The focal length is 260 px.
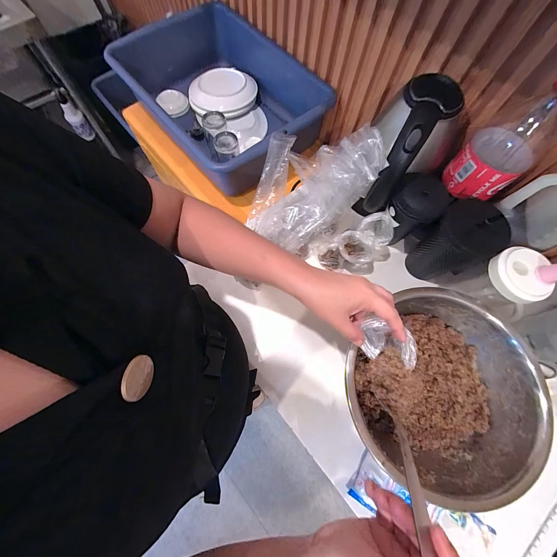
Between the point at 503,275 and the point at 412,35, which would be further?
the point at 412,35

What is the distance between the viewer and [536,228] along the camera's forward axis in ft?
1.248

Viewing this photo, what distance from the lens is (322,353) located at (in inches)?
18.43

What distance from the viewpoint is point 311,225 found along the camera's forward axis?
47.4 cm

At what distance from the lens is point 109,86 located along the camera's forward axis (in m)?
1.005

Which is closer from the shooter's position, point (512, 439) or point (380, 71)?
point (512, 439)

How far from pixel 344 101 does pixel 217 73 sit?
418 mm

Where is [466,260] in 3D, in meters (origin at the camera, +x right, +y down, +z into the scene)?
(0.336, -0.033, 0.457)

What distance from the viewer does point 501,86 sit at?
0.404 meters

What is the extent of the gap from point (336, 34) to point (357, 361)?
680 mm

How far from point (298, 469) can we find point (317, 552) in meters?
1.109

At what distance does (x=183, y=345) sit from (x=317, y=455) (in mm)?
330

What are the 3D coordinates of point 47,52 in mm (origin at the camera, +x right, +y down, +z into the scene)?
(-849, -831, 939)

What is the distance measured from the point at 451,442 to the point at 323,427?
211 millimetres

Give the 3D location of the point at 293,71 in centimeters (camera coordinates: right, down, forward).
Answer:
(3.9, -53.3, 65.7)

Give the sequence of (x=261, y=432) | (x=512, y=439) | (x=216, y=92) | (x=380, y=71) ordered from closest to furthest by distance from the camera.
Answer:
1. (x=512, y=439)
2. (x=380, y=71)
3. (x=216, y=92)
4. (x=261, y=432)

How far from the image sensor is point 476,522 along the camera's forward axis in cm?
35.5

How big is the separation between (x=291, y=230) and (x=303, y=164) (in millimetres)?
118

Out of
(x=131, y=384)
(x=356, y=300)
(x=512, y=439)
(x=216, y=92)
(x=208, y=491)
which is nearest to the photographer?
(x=131, y=384)

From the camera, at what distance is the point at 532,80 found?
0.374 metres

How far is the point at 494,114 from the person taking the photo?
0.423m

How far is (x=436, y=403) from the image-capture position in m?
0.428

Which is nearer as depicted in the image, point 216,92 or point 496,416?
point 496,416
